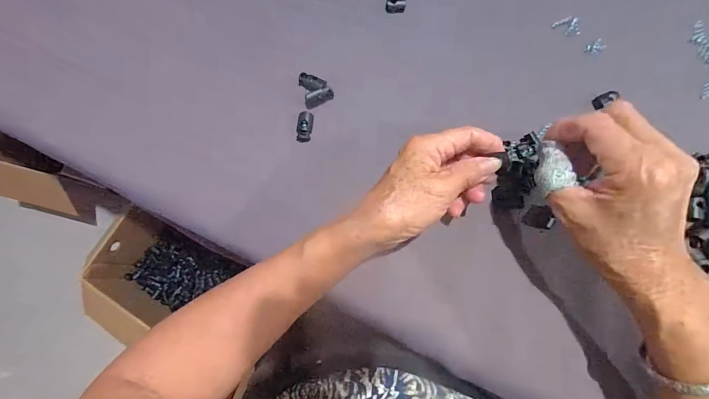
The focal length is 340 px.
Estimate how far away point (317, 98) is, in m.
0.331
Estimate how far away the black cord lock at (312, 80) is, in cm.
33.9
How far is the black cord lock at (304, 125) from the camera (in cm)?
33.1
